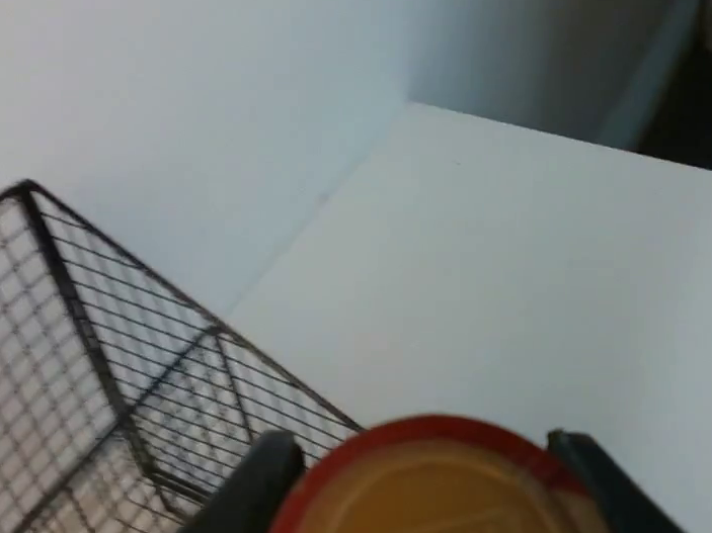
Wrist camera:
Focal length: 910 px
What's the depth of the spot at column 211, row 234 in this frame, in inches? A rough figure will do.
It's about 26 inches away.
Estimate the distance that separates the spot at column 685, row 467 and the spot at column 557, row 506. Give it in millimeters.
525 millimeters or so.
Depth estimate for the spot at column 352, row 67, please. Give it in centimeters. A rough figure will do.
79 centimeters or so.
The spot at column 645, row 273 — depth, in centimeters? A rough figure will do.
Looks like 71 centimeters.
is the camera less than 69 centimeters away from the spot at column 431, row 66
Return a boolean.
false
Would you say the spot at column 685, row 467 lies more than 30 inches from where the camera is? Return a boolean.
false
